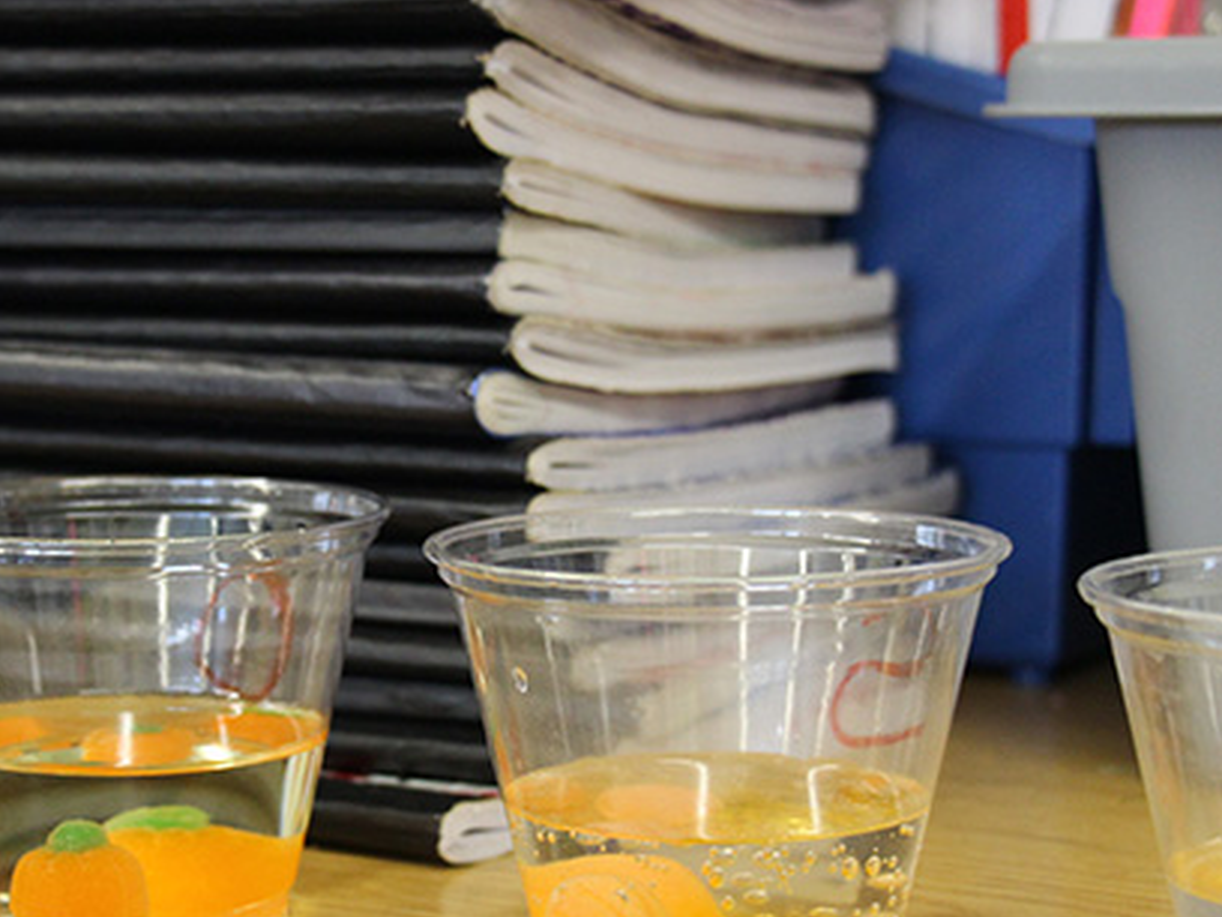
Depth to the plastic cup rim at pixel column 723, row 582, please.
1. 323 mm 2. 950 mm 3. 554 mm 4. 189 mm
3.
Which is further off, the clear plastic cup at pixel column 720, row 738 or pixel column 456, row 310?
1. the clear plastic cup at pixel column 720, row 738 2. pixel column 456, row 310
2.
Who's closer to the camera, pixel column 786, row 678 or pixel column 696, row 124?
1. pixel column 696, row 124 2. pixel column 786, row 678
2.
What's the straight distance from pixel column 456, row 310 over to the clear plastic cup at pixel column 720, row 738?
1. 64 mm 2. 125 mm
2.
